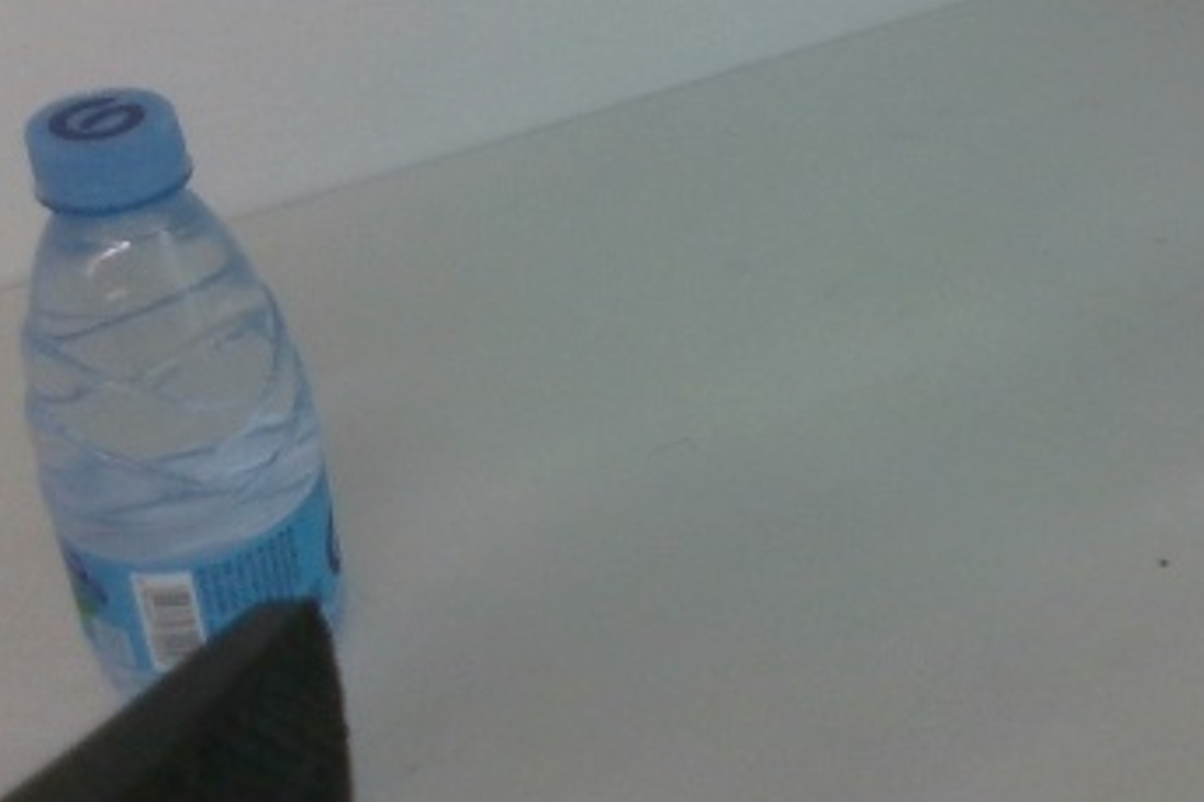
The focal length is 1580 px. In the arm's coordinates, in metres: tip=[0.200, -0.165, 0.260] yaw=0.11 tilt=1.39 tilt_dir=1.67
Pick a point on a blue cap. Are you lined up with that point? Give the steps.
Blue cap: at (110, 162)
Going straight down, the gripper lands: below the picture
Error right in the picture ≈ -0.149 m
Error up in the picture ≈ 0.230 m
Picture right, in the arm's axes = (cos(yaw), sin(yaw)) = (cos(0.11), sin(0.11)) = (0.994, 0.110)
Picture up, in the arm's axes = (-sin(yaw), cos(yaw)) = (-0.110, 0.994)
Move = error right × picture right + error up × picture up = -0.149 × (0.994, 0.110) + 0.230 × (-0.110, 0.994) = (-0.173, 0.212) m
New position = tip + move = (0.200, -0.165) + (-0.173, 0.212) = (0.027, 0.047) m
Length of the move = √((-0.173)² + 0.212²) = 0.274 m
Lined up (within 0.02 m)? 0.274 ≥ 0.02, so no
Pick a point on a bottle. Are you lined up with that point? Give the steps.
Bottle: at (173, 411)
Going straight down, the gripper lands: below the picture
Error right in the picture ≈ -0.136 m
Error up in the picture ≈ 0.207 m
Picture right, in the arm's axes = (cos(yaw), sin(yaw)) = (cos(0.11), sin(0.11)) = (0.994, 0.110)
Picture up, in the arm's axes = (-sin(yaw), cos(yaw)) = (-0.110, 0.994)
Move = error right × picture right + error up × picture up = -0.136 × (0.994, 0.110) + 0.207 × (-0.110, 0.994) = (-0.158, 0.191) m
New position = tip + move = (0.200, -0.165) + (-0.158, 0.191) = (0.042, 0.026) m
Length of the move = √((-0.158)² + 0.191²) = 0.248 m
Lined up (within 0.02 m)? 0.248 ≥ 0.02, so no
